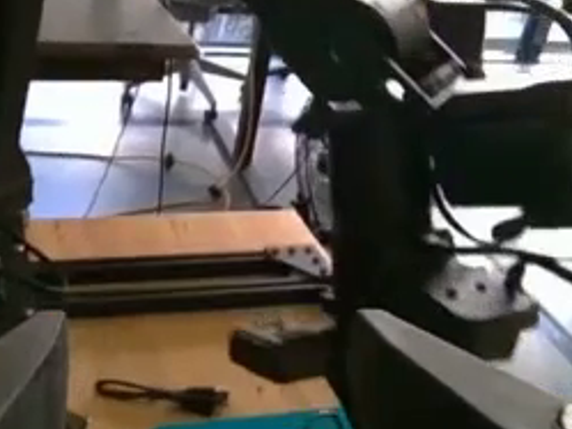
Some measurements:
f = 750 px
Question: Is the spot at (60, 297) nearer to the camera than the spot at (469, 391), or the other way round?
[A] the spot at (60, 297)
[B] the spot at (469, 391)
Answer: [B]

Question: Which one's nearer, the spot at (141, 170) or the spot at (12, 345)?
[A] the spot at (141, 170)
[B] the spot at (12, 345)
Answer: [B]

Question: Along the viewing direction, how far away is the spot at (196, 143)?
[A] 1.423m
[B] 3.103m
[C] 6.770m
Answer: [B]

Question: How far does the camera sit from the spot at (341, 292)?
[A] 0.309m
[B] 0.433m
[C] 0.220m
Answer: [B]

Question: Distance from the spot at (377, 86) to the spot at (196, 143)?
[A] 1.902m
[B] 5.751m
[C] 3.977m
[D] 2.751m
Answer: [D]

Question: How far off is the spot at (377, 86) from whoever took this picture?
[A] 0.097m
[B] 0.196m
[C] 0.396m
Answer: [C]

